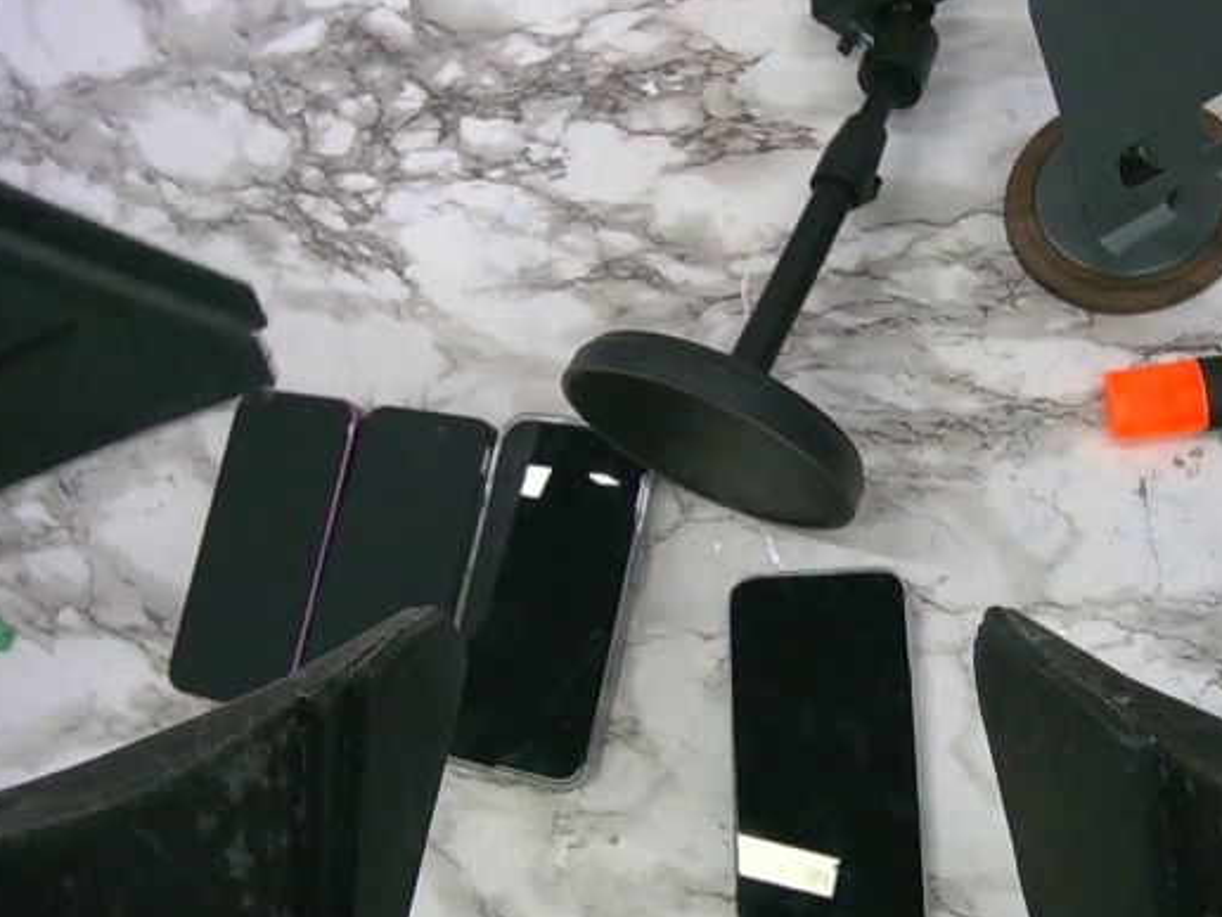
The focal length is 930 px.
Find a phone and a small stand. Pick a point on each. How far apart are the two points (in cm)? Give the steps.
Phone: at (822, 702), depth ≈ 35.1 cm
Small stand: at (1133, 193), depth ≈ 30.6 cm
Difference in the image plane ≈ 20.4 cm
Depth difference = 35.1 − 30.6 = 4.5 cm
Straight-line distance = √(difference in the image plane² + depth difference²) = √(20.4² + 4.5²) = 20.9 cm
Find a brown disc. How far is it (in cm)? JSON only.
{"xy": [1059, 276], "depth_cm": 36.3}
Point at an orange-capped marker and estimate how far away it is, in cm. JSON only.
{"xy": [1201, 394], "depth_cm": 33.1}
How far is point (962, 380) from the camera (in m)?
0.371
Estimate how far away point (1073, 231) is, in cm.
36.1
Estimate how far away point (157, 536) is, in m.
0.454
